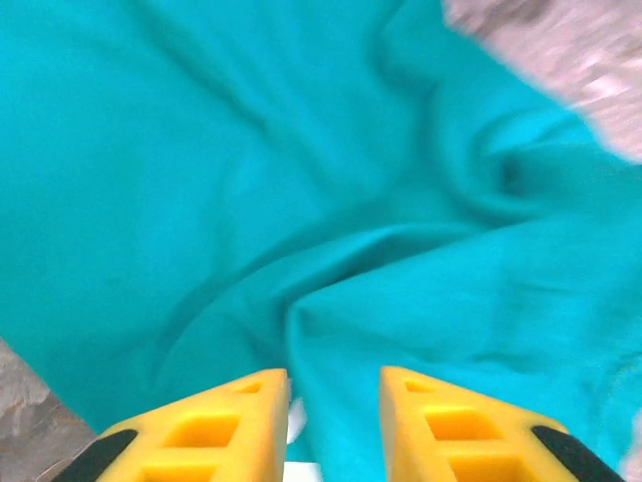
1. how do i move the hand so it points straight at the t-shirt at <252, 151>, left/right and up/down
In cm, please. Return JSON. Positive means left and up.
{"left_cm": 4.8, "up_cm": 1.8}
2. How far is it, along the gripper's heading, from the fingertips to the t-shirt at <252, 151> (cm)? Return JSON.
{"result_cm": 16.9}
